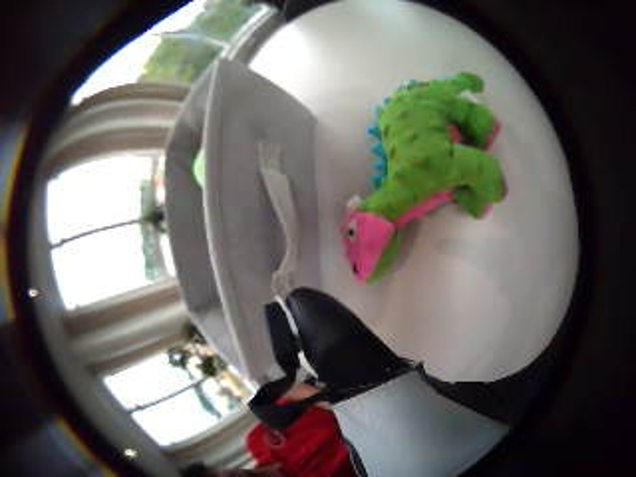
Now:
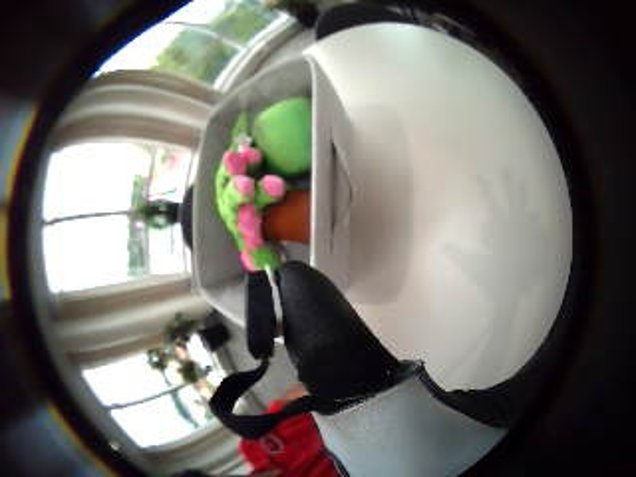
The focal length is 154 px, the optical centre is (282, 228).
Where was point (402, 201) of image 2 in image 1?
hidden
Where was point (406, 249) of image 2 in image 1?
[392, 278]
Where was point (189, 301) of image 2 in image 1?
hidden
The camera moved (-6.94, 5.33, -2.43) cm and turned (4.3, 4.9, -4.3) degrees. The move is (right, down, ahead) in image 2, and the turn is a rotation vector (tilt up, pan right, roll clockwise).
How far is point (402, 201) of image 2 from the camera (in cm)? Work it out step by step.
Same point in image 1: hidden, so can't triangulate
Depth ≈ 19.5 cm
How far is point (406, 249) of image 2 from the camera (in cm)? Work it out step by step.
Same point in image 1: (392, 278)
Lens distortion: too large to triangulate
Depth ≈ 19.3 cm
